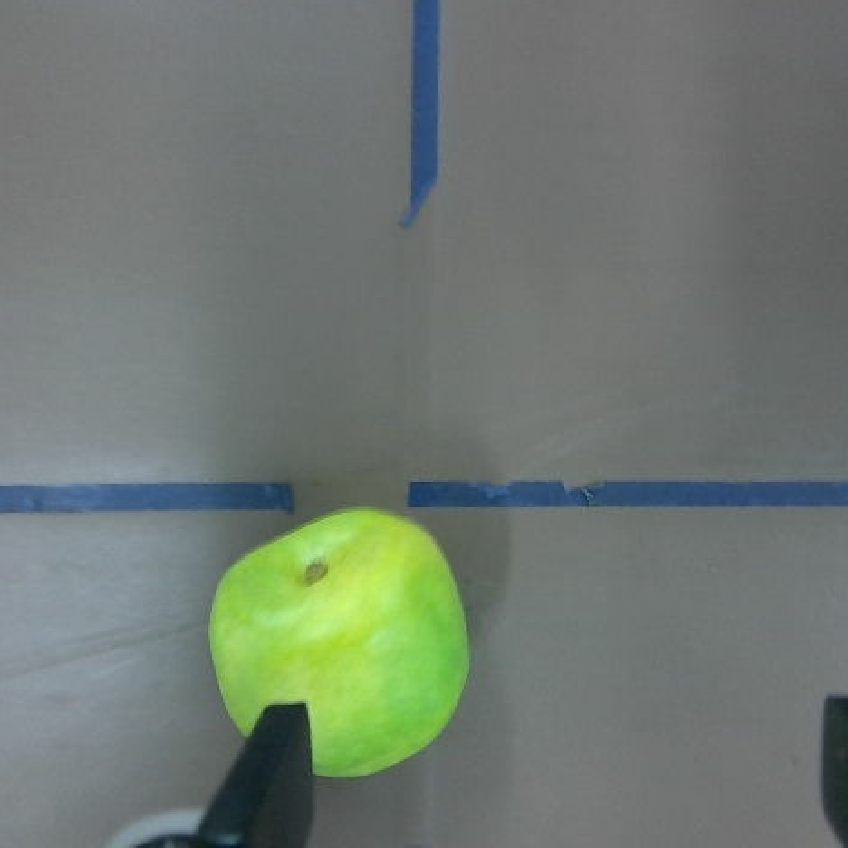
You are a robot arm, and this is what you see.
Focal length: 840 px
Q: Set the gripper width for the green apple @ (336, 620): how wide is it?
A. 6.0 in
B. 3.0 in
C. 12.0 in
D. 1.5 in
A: B
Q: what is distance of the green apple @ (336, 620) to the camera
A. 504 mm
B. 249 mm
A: B
